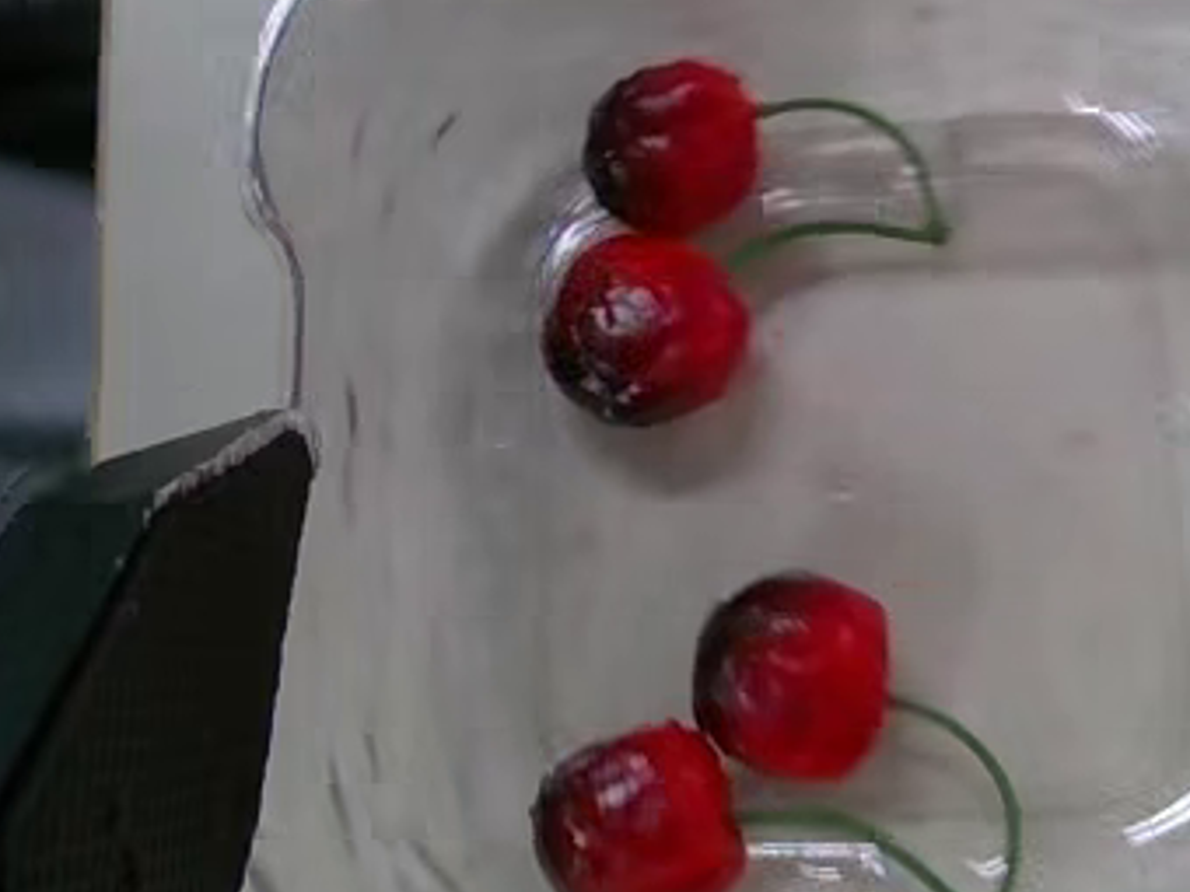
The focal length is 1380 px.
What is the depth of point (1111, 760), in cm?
21.2
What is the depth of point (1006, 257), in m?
0.234
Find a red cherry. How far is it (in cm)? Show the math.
Position in the image: (638, 844)
Endpoints: (537, 855), (730, 804)
Size in pixels = sqrt((730 - 537)^2 + (855 - 804)^2) = 200 px
True size ≈ 2.9 cm
Depth = focal length * true size / size in pixels = 1380 * 2.9 / 200 = 20.0 cm
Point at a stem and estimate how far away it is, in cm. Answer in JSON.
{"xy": [936, 229], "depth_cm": 23.7}
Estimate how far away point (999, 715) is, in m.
0.216
